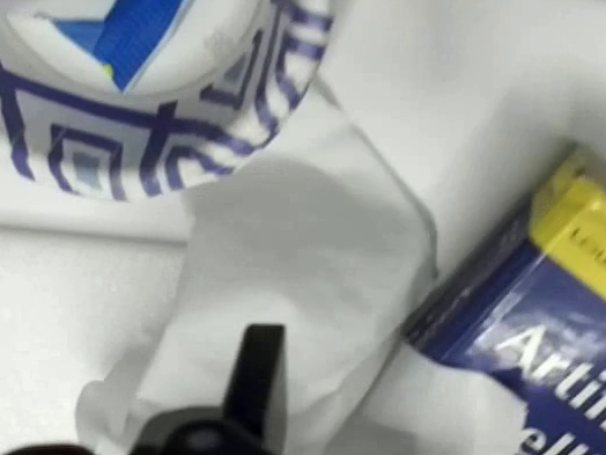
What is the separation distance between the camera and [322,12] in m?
0.244

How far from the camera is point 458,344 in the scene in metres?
0.266

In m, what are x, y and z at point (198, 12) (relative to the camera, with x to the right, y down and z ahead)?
(-0.034, -0.071, 0.285)

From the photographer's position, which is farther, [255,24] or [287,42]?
[255,24]

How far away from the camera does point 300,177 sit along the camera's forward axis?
29.8 cm

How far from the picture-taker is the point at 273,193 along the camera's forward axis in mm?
301

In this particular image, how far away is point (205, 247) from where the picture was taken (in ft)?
0.980

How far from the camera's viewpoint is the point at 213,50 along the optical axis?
0.287 meters

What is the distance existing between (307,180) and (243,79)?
0.045 meters

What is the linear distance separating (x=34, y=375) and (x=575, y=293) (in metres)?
0.218

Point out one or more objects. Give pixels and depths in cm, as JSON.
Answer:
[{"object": "paper towel", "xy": [311, 286], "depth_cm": 29.6}]

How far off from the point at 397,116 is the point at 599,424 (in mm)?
120

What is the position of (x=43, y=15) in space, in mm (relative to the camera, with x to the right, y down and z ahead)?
(-80, -65, 270)

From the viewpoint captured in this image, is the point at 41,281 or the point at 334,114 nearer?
the point at 334,114

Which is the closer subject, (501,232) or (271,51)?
(271,51)

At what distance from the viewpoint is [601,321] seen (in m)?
0.251

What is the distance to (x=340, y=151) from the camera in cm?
29.2

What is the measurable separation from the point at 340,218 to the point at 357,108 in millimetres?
40
